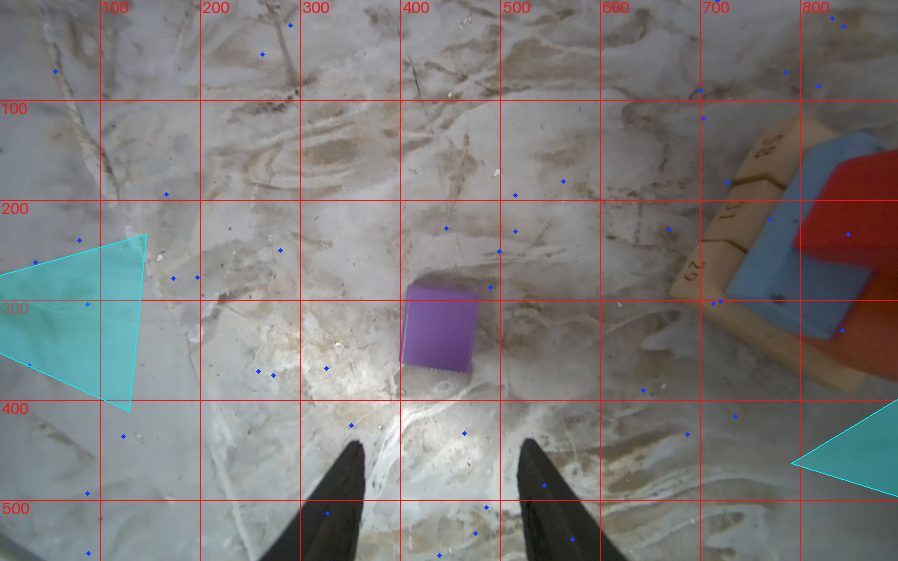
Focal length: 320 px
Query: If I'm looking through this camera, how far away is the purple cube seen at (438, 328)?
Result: 12.5 cm.
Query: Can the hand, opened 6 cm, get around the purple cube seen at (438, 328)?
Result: Yep.
